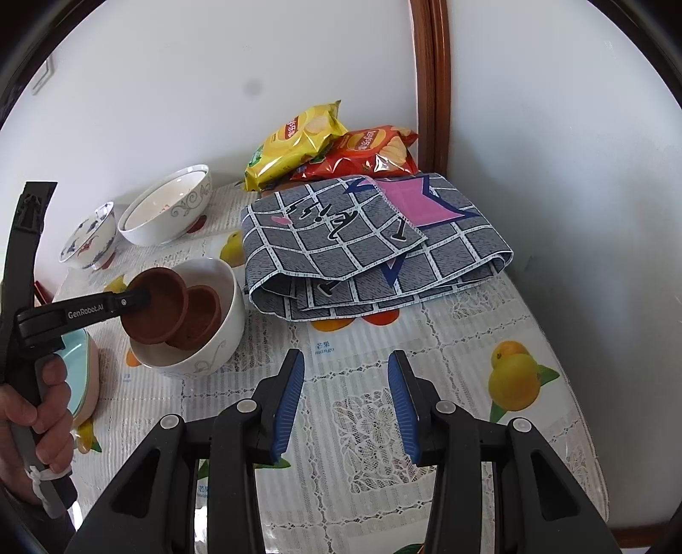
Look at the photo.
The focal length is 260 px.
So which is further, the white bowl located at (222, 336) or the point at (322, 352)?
the point at (322, 352)
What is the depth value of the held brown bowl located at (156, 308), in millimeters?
197 mm
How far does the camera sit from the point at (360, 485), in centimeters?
15.2 cm
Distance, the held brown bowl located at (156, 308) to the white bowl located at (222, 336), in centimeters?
8.6 cm
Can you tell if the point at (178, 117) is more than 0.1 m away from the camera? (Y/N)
Y
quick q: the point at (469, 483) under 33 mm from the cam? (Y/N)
N
